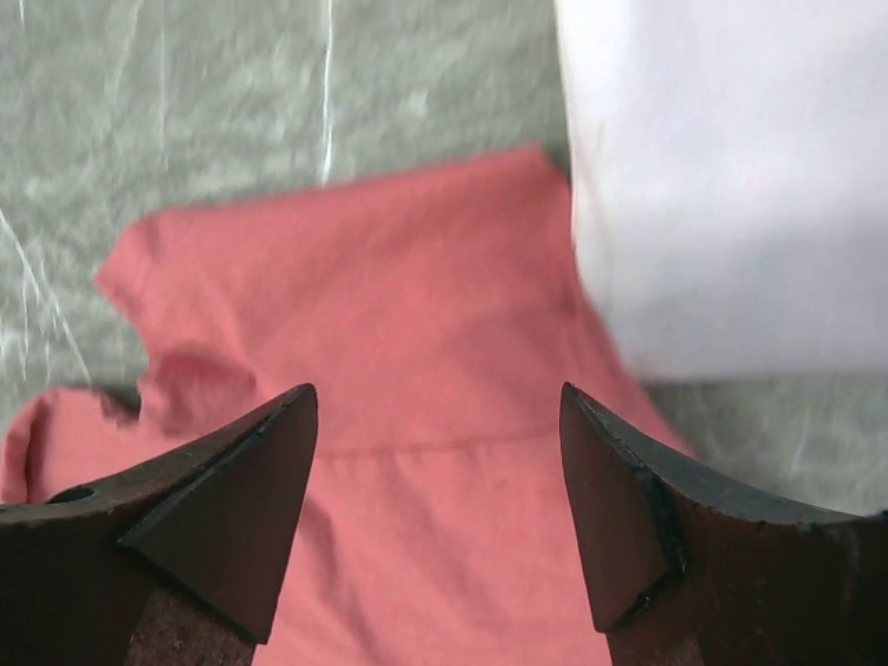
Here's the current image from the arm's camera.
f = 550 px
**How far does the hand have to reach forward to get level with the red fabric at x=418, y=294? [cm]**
6 cm more.

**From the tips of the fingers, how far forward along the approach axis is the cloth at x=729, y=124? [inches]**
2 in or so.

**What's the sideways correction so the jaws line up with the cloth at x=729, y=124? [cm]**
I'd say 8 cm right.

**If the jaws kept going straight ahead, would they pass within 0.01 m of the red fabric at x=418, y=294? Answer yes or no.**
No

